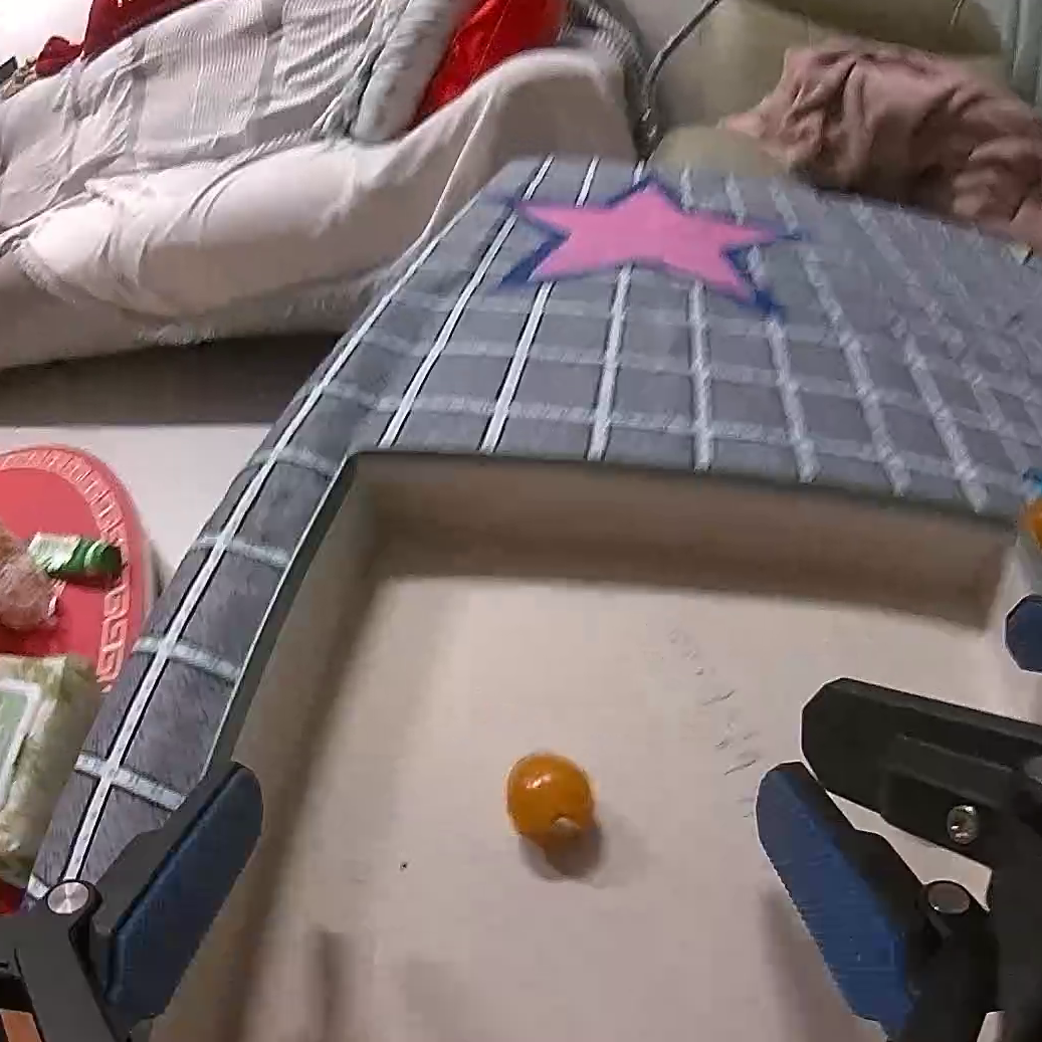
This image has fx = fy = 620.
need width of the orange tomato at pixel (x=550, y=790)
18 millimeters.

What's the z-distance of the orange tomato at pixel (x=550, y=790) from the camera?
1: 475 millimeters
2: 124 millimeters
3: 243 millimeters
2

What distance is the grey checked cloth at pixel (x=906, y=364) from the camera at?
1: 43 millimeters
2: 249 millimeters
3: 139 millimeters
4: 77 millimeters
2

